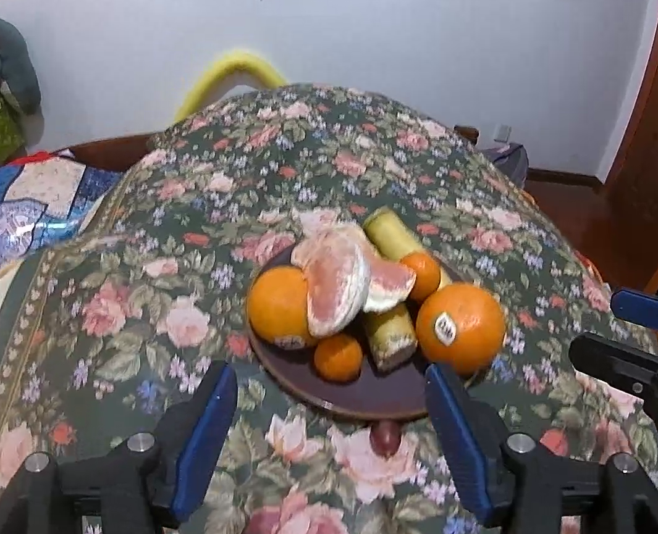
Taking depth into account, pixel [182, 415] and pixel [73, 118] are 1.70m apart.
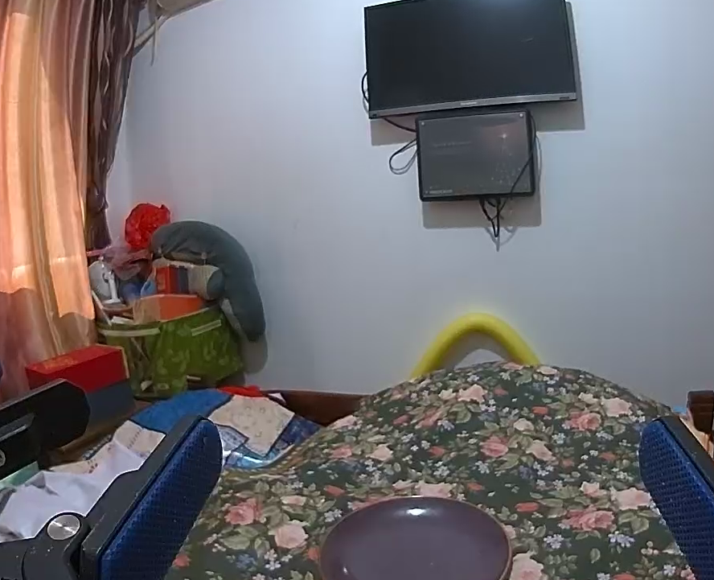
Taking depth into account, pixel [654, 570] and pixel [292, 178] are 1.80m apart.
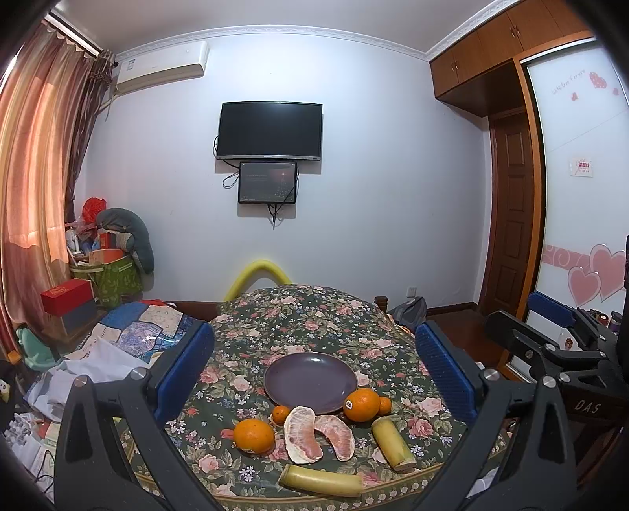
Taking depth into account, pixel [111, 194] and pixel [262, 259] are 1.41m apart.
